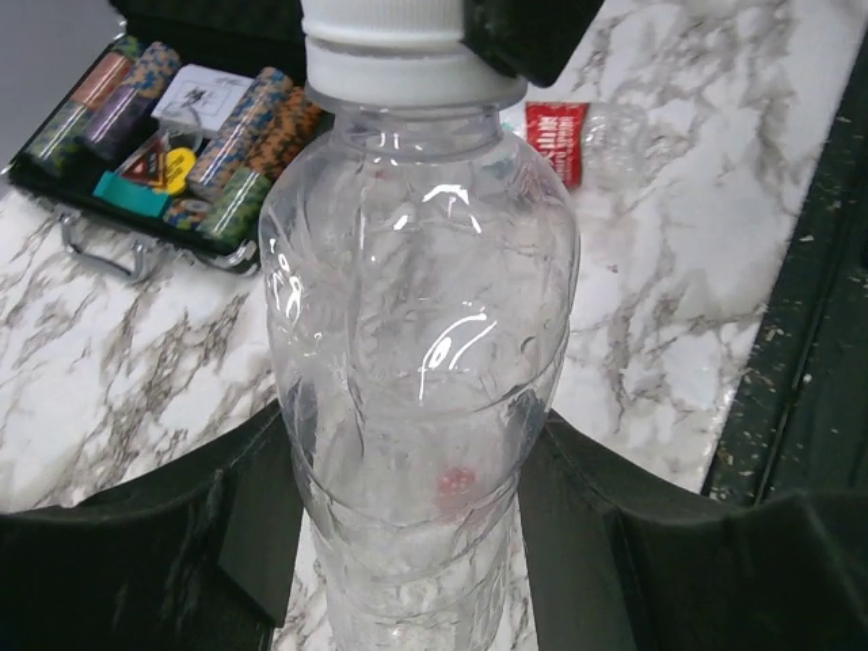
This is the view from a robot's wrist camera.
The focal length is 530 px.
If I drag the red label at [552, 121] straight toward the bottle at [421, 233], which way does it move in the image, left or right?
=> left
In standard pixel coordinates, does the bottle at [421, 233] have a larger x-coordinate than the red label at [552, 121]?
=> no
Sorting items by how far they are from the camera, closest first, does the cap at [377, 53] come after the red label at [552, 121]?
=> no
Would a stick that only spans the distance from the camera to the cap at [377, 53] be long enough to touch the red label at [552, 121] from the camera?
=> no
